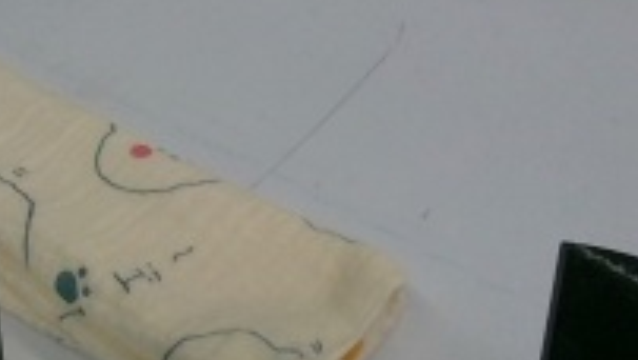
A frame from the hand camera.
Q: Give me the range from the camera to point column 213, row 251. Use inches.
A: 7.9 in
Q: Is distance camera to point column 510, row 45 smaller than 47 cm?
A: yes
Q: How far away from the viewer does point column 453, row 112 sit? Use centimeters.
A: 26.4 cm
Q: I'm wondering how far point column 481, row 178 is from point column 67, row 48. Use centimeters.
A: 19.3 cm
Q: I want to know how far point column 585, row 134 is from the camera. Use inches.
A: 9.9 in
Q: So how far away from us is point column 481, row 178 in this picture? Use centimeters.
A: 24.1 cm
